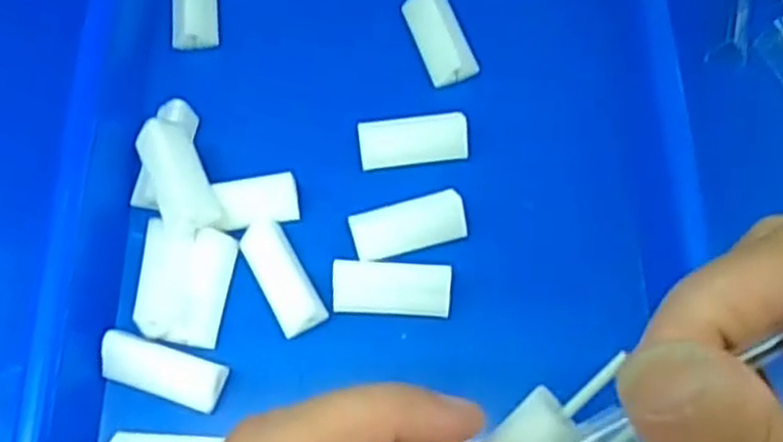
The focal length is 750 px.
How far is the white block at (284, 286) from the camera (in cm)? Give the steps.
Opposite edges: (251, 223), (309, 329)
True span ≈ 4.8 cm
Apparent span = √((309 - 251)² + (329 - 223)²) = 121 px
Depth = focal length · true span / apparent span = 750 · 4.8 / 121 = 29.8 cm
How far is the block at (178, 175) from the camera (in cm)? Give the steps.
Opposite edges: (151, 118), (198, 229)
True span ≈ 4.8 cm
Apparent span = √((198 - 151)² + (229 - 118)²) = 121 px
Depth = focal length · true span / apparent span = 750 · 4.8 / 121 = 29.8 cm
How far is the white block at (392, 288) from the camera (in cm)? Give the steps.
Opposite edges: (332, 286), (451, 291)
True span ≈ 4.6 cm
Apparent span = √((451 - 332)² + (291 - 286)²) = 119 px
Depth = focal length · true span / apparent span = 750 · 4.6 / 119 = 29.0 cm
